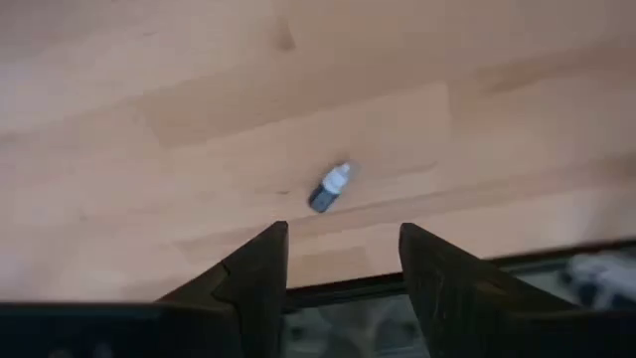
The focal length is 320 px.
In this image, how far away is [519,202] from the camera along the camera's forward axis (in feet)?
0.931

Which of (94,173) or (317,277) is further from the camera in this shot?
(317,277)

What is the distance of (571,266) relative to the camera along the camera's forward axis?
0.312 meters

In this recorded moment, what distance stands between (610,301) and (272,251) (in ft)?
1.249

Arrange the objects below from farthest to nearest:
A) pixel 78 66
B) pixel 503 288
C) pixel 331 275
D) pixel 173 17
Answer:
pixel 331 275 > pixel 78 66 > pixel 173 17 > pixel 503 288

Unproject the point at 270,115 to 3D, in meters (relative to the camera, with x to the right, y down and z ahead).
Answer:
(-0.037, -0.049, 0.251)

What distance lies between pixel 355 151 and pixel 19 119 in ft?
0.916

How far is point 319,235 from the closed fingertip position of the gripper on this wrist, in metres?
0.209

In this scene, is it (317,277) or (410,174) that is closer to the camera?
(410,174)

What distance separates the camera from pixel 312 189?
11.24 inches

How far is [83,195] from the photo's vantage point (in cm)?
30.5

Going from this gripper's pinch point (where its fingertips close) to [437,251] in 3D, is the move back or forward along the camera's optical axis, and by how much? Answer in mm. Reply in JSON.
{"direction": "back", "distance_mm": 28}

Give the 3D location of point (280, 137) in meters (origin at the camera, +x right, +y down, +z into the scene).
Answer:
(-0.030, -0.033, 0.261)

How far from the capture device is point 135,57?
0.232 meters

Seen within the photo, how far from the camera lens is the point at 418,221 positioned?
0.983ft

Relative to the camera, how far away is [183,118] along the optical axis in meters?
0.256

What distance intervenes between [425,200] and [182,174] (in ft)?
0.715

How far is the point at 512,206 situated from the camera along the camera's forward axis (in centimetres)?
28.6

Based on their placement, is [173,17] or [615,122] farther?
[615,122]

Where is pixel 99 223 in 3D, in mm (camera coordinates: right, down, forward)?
(-221, 45, 323)

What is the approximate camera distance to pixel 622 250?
0.306 meters

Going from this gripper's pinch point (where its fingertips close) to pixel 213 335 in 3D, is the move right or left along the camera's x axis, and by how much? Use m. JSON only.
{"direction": "left", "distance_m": 0.024}

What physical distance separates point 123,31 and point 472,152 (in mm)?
276

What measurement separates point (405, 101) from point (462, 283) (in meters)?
0.191

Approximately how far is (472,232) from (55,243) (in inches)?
17.04

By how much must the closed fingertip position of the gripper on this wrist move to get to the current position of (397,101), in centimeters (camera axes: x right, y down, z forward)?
(4.9, -7.6, 13.1)

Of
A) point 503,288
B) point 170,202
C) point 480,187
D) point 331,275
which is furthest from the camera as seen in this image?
point 331,275
